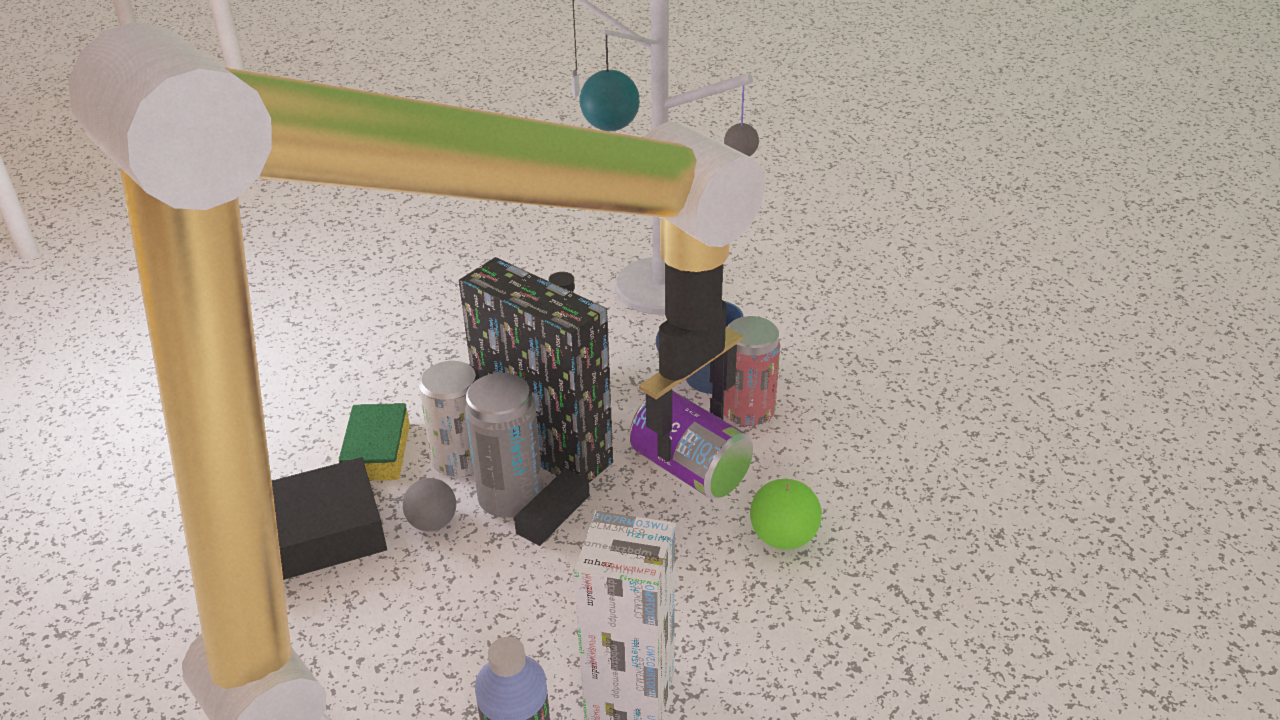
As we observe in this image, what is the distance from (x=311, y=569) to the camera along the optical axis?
46.48 inches

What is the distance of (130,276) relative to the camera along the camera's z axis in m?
1.623

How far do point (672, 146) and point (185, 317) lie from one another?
1.355ft

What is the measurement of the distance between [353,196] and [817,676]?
1.096 m

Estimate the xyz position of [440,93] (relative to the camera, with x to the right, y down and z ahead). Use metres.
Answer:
(-0.363, -0.485, 2.082)

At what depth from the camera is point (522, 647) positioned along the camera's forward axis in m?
0.936

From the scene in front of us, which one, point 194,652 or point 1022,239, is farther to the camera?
point 1022,239

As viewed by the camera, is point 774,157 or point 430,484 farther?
point 774,157

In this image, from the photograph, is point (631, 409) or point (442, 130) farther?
point (631, 409)

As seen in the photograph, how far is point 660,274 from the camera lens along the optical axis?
5.095ft

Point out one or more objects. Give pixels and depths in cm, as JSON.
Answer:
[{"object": "block", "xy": [551, 507], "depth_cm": 121.7}, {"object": "jar", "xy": [754, 372], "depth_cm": 129.6}]

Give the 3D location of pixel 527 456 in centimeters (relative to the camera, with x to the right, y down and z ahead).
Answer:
(-11.7, 10.1, 119.3)

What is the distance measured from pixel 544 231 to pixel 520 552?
63.8 cm

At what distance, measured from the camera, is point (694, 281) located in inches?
39.91

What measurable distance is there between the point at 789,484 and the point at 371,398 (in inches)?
21.37

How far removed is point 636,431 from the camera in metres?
1.165

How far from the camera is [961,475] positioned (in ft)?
4.210

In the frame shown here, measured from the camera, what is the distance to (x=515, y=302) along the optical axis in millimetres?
1182
